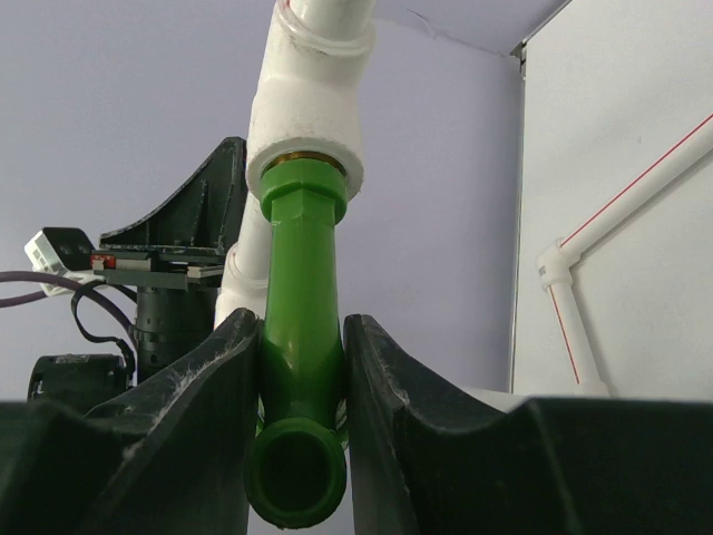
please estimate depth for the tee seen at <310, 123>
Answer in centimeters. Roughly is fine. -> 14 cm.
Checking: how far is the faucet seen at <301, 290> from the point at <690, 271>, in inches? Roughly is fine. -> 17 in.
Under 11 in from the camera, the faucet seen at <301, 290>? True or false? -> True.
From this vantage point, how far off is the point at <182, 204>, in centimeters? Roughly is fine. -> 32 cm.
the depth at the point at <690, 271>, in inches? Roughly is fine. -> 17 in.
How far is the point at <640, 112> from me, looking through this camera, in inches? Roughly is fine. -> 20 in.
